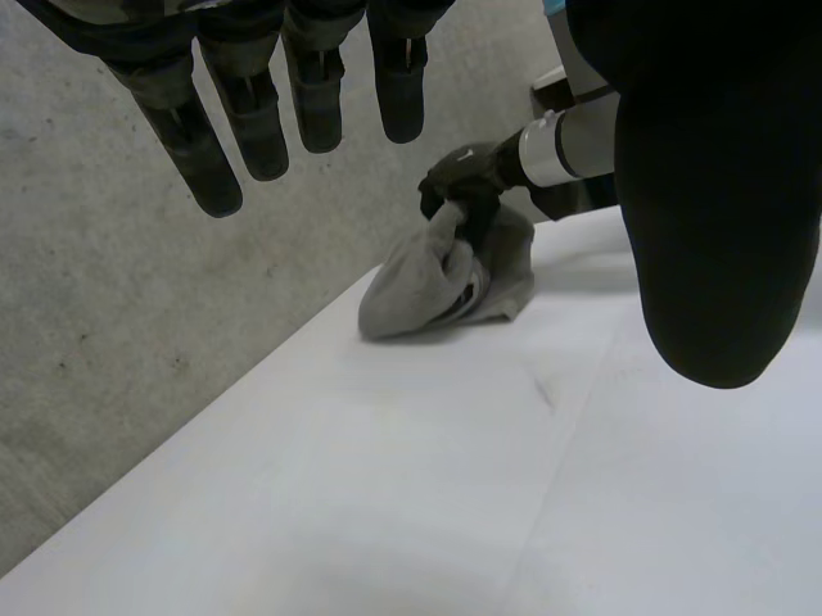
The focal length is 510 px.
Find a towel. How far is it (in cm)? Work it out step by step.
Location: (434, 281)
Edges: (436, 213), (452, 323)
Size in pixels = √((452 - 436)² + (323 - 213)²) = 111 px
Actual size ≈ 12.3 cm
Depth = focal length × actual size / size in pixels = 510 × 12.3 / 111 = 56.5 cm
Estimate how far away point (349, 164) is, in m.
0.976
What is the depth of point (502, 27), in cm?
151.8
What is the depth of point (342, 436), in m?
0.470
